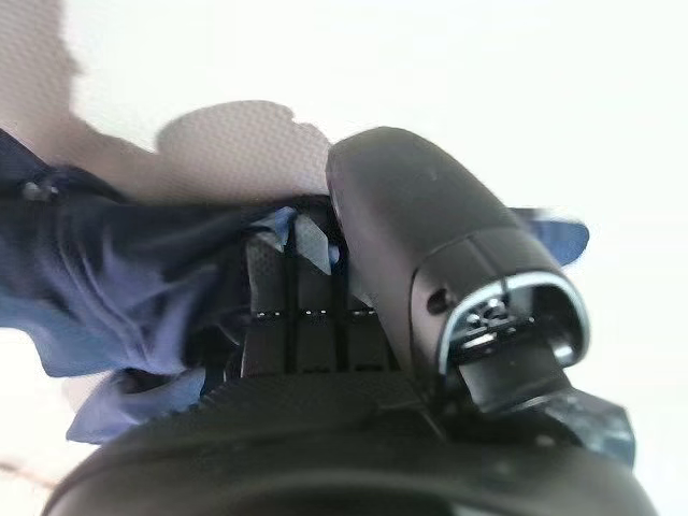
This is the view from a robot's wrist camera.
> Find the distance between the garment at x=118, y=278 and the camera.
(A) 12.6 cm
(B) 6.1 cm
A
> Now determine: the spot at x=169, y=323 or the spot at x=431, y=491, which is farther from the camera?
(A) the spot at x=169, y=323
(B) the spot at x=431, y=491
A
> How far back from the lens is the spot at x=117, y=263?
(A) 5.1 cm
(B) 8.0 cm
(C) 12.5 cm
C
